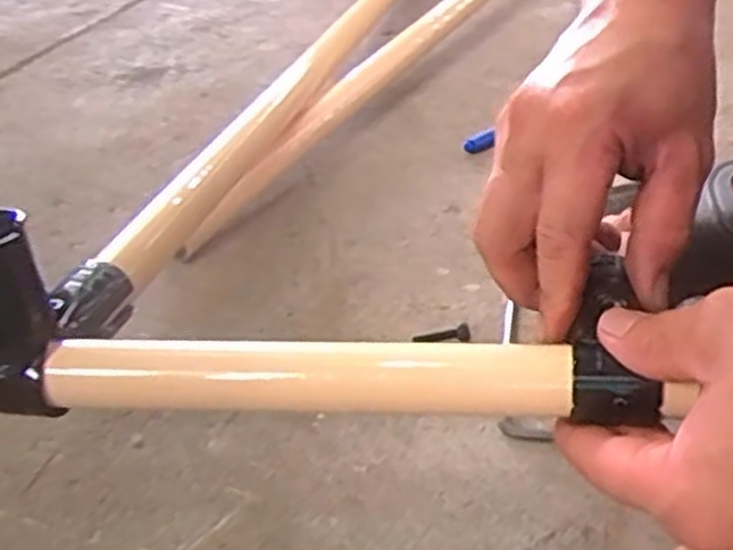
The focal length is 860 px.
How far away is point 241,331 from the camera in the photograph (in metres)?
0.50

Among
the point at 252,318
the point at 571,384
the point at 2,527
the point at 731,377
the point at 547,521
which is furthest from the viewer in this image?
the point at 252,318

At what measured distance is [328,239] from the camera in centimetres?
56.3

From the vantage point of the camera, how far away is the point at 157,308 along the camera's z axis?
1.721 ft

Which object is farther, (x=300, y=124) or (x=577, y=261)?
(x=300, y=124)

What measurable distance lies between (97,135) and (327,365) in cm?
49.5

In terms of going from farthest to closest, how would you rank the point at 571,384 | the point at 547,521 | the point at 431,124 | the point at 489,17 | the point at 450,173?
the point at 489,17 → the point at 431,124 → the point at 450,173 → the point at 547,521 → the point at 571,384

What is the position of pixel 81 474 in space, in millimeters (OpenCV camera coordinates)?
(-135, 95, 428)

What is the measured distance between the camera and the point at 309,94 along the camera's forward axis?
2.192ft

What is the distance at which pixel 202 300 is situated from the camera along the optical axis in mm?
529

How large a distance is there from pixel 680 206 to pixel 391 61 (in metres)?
0.45

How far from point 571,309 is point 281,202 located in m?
0.31

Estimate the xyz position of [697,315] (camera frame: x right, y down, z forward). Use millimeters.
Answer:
(102, 13, 260)

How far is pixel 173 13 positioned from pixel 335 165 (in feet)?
1.61

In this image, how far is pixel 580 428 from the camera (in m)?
0.32

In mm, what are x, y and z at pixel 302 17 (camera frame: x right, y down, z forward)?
(-69, -284, 966)

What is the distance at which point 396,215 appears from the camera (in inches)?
22.87

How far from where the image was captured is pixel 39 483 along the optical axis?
42.8cm

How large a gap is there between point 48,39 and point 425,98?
0.53m

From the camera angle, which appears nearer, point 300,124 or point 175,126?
point 300,124

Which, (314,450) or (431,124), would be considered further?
(431,124)

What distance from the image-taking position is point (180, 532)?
15.17 inches

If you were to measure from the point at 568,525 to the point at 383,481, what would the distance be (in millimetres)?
85
